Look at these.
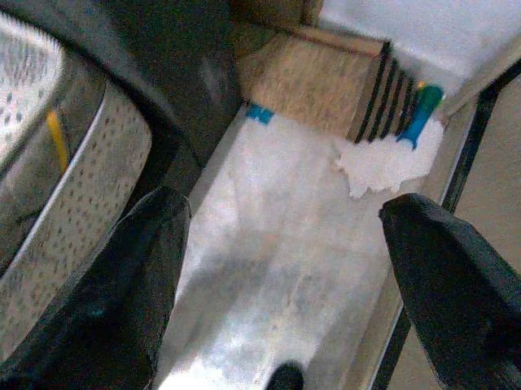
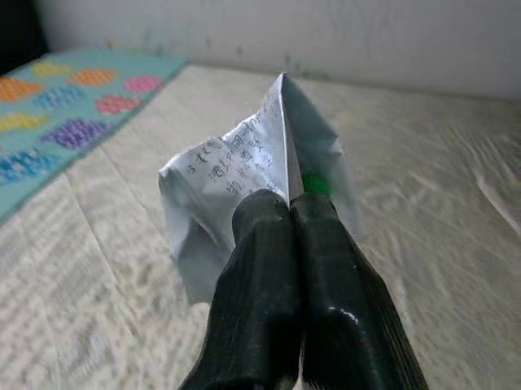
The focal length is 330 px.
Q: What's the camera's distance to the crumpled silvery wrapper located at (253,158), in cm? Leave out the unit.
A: 12.6
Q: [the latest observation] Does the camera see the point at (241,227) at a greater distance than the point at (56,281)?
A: nope
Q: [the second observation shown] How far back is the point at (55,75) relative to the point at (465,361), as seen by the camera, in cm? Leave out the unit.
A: 61.9
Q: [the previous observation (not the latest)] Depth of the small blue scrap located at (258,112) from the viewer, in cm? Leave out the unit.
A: 78.2
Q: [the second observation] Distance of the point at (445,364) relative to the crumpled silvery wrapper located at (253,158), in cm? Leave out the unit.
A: 46.4
